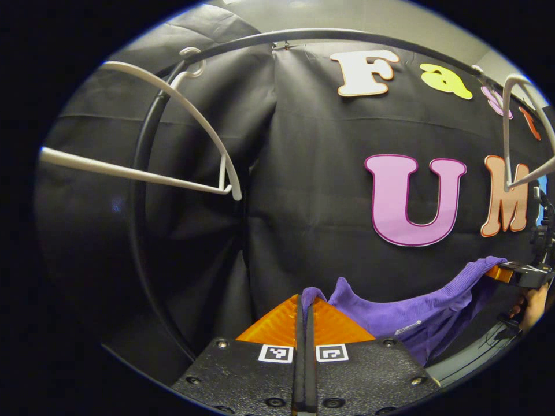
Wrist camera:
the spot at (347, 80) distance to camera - 434 millimetres
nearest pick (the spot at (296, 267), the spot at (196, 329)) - the spot at (196, 329)
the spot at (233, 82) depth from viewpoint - 358 millimetres
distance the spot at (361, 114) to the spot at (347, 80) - 175 millimetres
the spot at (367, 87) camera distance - 408 millimetres
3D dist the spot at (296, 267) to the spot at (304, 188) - 231 millimetres
